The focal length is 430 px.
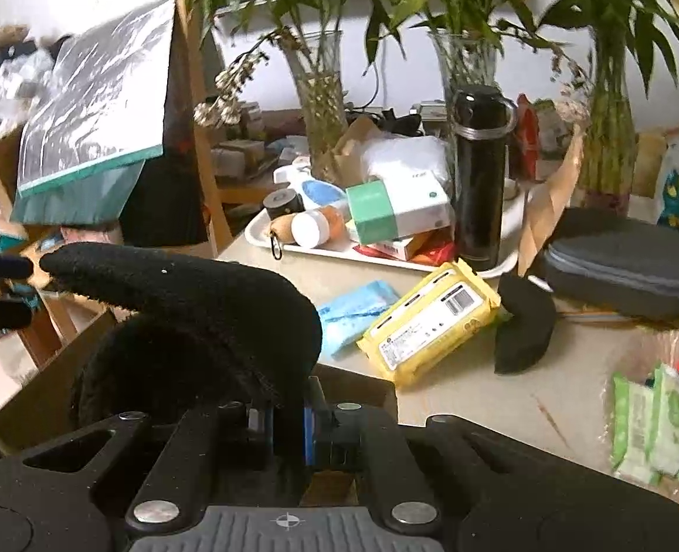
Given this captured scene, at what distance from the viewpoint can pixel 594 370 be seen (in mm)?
424

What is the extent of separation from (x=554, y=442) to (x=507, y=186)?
19.07 inches

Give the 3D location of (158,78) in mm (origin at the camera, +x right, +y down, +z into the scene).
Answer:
(-348, -396, 757)

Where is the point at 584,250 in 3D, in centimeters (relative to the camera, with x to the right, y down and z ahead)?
(28.9, -3.0, 46.0)

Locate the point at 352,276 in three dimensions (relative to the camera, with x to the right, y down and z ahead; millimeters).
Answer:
(18, 1, 613)

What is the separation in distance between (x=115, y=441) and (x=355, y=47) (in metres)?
1.301

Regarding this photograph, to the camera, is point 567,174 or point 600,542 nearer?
point 600,542

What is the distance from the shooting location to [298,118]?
128.1cm

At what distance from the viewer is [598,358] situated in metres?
0.434

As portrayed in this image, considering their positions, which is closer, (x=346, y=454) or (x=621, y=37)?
(x=346, y=454)

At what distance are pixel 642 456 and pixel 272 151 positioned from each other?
1.163m

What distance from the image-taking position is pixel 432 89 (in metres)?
1.128

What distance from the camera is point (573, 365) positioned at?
0.436 meters

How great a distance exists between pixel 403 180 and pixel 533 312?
10.51 inches

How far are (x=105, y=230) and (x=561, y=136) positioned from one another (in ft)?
3.241

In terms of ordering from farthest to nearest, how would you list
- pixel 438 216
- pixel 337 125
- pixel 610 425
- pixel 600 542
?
pixel 337 125 → pixel 438 216 → pixel 610 425 → pixel 600 542

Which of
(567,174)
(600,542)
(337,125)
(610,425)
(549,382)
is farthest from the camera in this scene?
(337,125)

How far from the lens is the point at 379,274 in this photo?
0.608 metres

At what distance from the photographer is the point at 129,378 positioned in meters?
0.114

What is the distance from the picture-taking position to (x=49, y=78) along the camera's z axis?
0.922 metres

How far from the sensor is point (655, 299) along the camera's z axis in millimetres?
409

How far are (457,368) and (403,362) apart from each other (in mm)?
73

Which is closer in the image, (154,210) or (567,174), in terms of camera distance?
(567,174)
